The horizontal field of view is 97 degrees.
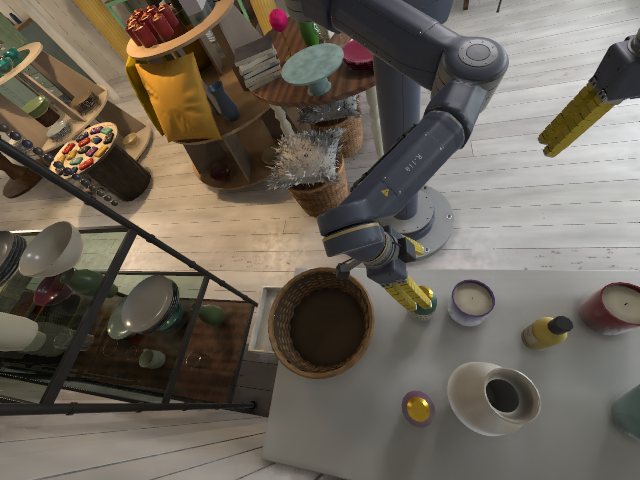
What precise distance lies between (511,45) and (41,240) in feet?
10.138

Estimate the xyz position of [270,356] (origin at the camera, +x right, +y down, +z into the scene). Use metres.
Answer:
(-0.271, 0.637, 1.540)

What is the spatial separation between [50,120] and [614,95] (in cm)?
377.3

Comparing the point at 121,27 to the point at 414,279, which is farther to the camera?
the point at 121,27

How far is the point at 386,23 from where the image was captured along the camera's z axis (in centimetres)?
51.4

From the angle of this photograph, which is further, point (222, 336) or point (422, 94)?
point (422, 94)

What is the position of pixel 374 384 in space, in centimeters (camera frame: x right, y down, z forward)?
(12.2, 32.4, 63.2)

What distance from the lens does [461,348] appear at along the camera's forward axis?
24.38 inches

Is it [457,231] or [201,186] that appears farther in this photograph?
[201,186]

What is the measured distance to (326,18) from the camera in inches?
23.35

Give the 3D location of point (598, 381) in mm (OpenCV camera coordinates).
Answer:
(526, 267, 532)

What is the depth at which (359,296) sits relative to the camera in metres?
0.700

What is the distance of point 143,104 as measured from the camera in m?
1.855

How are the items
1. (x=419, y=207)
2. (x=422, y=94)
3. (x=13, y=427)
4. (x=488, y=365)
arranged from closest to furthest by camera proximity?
(x=488, y=365)
(x=13, y=427)
(x=419, y=207)
(x=422, y=94)

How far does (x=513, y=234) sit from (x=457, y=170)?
0.526 m

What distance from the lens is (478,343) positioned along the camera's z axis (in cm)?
61.5

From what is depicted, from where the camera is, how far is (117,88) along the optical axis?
13.150 ft

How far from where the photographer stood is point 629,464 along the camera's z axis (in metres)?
0.472

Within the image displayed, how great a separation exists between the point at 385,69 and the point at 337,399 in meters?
0.929

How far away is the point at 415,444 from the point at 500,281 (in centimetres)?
40.2

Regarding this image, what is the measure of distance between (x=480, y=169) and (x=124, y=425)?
80.45 inches

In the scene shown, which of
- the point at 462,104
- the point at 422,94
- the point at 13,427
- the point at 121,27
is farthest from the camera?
the point at 121,27

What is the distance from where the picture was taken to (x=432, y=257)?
1558 millimetres
